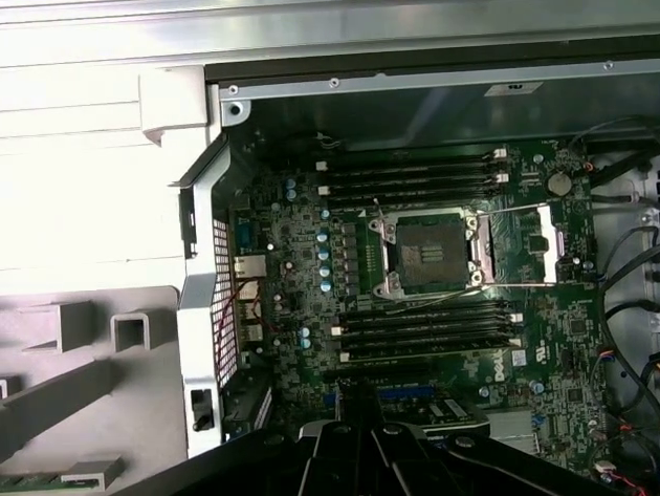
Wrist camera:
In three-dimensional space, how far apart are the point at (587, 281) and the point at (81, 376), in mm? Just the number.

423

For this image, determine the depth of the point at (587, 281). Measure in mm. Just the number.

353

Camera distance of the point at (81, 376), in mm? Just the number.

319

